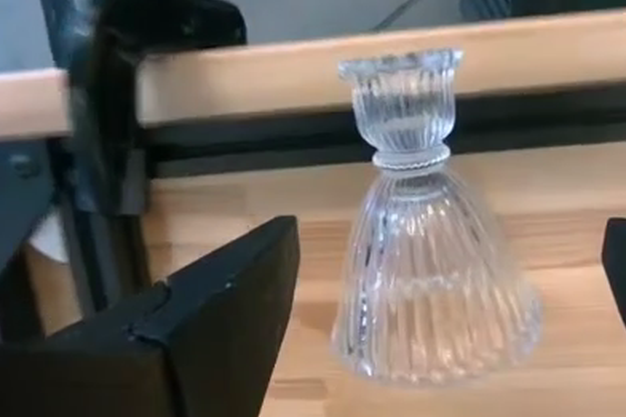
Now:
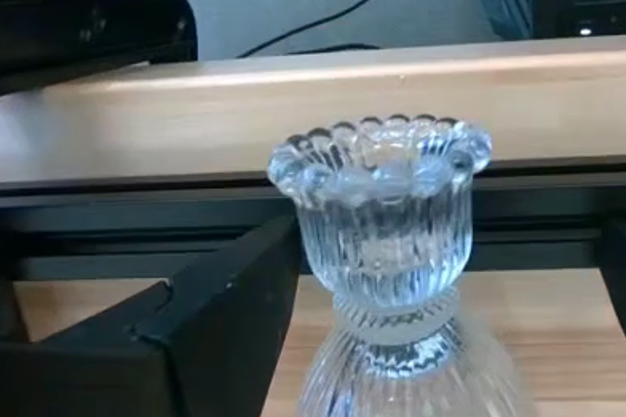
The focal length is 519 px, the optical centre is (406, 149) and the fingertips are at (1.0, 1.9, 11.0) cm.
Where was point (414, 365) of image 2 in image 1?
[423, 192]
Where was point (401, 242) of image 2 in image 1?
[415, 106]
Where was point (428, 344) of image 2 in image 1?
[430, 180]
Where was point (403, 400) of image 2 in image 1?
[416, 214]
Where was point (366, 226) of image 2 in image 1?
[392, 95]
